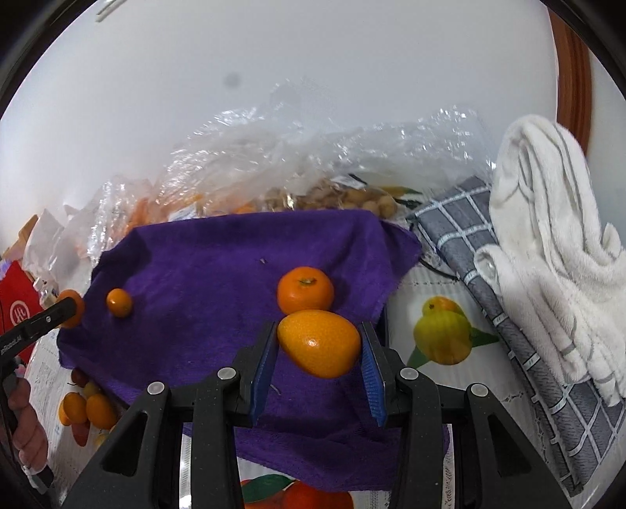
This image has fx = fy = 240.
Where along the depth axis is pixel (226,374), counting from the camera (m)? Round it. 0.07
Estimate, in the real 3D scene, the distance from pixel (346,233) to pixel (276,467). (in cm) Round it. 20
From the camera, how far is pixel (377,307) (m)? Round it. 0.15
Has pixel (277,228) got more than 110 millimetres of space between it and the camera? yes
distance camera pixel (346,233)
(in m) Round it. 0.22
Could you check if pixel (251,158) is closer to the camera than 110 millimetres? no
